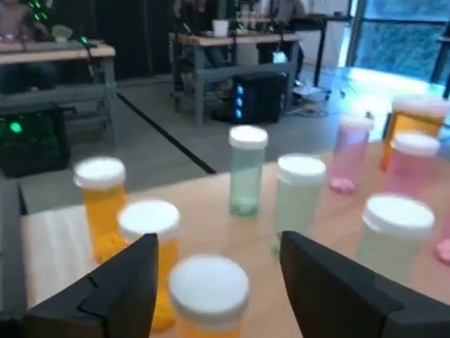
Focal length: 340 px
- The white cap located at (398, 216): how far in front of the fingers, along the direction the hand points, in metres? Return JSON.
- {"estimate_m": 0.036}
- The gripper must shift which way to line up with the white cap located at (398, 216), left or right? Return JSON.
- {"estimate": "right"}
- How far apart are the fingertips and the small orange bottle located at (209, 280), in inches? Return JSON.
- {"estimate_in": 0.4}
